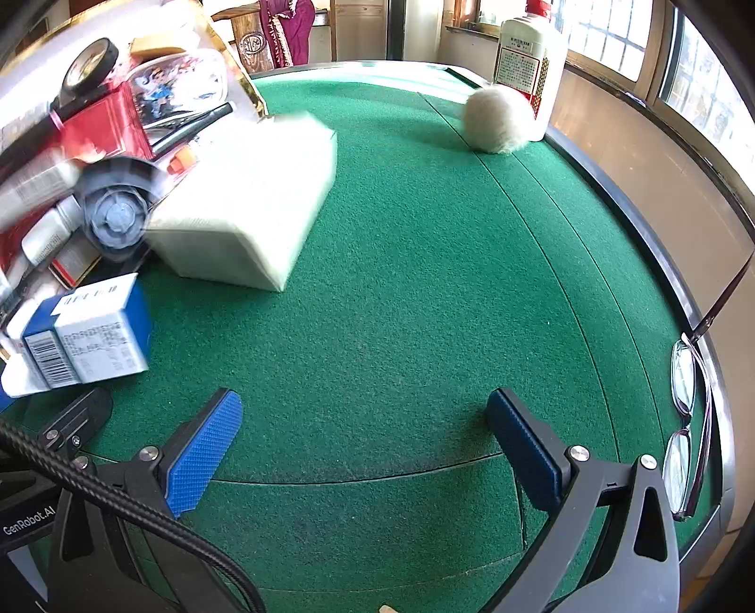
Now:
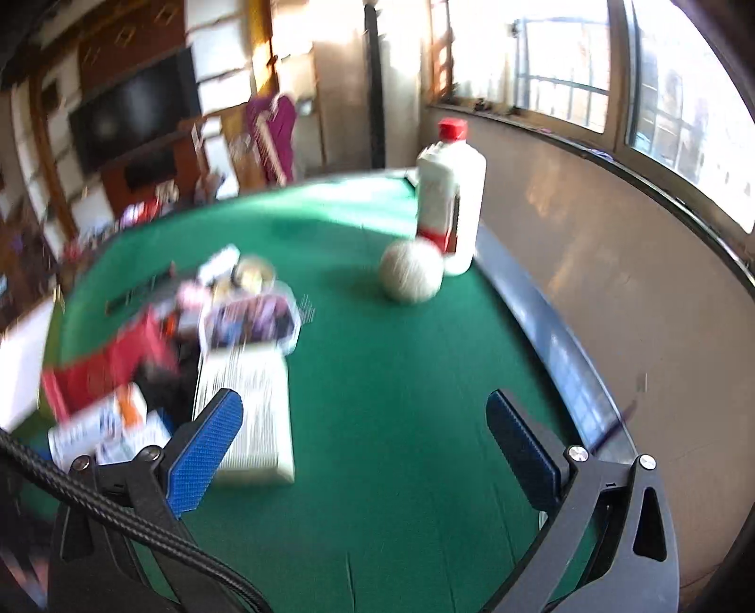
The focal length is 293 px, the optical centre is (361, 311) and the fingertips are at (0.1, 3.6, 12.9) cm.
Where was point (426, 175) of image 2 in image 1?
[515, 34]
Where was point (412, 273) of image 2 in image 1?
[506, 113]
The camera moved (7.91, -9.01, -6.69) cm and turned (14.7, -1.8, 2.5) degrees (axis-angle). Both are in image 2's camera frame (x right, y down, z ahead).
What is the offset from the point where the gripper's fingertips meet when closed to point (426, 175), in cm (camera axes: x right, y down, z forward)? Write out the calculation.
In image 1: (515, 34)
Lens distortion: too large to triangulate
Estimated depth ≈ 28.8 cm
Right of the camera ≈ 7.1 cm
Down from the camera ≈ -14.8 cm
Offset = (right, down, depth) − fingertips = (7.1, -14.8, 28.8) − (0.1, 3.6, 12.9) = (7.0, -18.4, 15.9) cm
Between the fingers? no
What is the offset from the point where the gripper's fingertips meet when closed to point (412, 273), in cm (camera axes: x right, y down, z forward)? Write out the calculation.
In image 1: (506, 113)
Lens distortion: too large to triangulate
Estimated depth ≈ 30.0 cm
Right of the camera ≈ 5.4 cm
Down from the camera ≈ -4.0 cm
Offset = (right, down, depth) − fingertips = (5.4, -4.0, 30.0) − (0.1, 3.6, 12.9) = (5.3, -7.6, 17.1) cm
Between the fingers? no
